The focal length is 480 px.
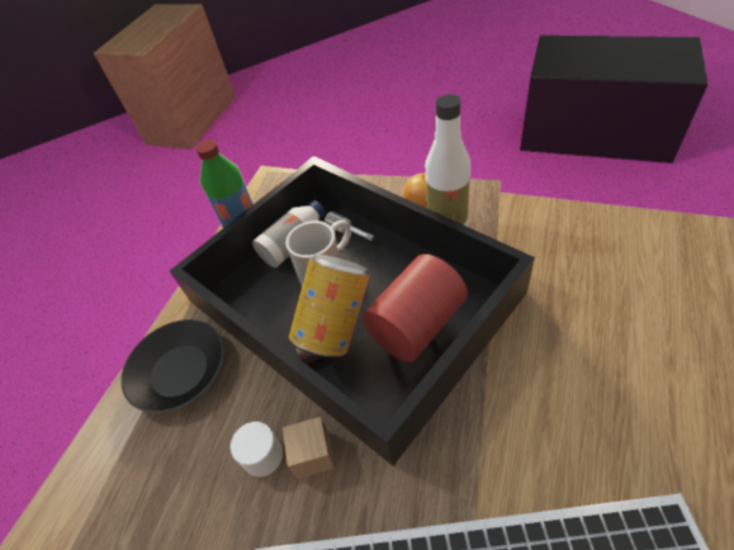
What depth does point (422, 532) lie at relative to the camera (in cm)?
48.6

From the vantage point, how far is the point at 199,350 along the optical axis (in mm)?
673

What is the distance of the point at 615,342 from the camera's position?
1.993 ft

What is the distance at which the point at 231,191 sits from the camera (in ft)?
2.343

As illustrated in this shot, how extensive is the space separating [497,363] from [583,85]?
1562 mm

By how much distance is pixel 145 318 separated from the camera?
5.760 feet

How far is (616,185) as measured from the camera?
1.881 m

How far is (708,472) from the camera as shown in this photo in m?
0.503

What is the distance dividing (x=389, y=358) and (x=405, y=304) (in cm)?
10.9

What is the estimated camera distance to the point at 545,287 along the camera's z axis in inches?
26.52

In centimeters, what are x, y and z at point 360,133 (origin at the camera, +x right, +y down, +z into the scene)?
(-3.1, -67.9, 231.7)

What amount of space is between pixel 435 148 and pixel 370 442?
372mm

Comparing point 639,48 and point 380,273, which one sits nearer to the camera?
point 380,273

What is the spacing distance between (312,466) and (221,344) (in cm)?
21.8

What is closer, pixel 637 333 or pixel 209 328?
pixel 637 333

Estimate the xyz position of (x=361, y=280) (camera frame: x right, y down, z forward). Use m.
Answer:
(-0.006, 0.007, 0.561)

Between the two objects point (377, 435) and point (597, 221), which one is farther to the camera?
point (597, 221)

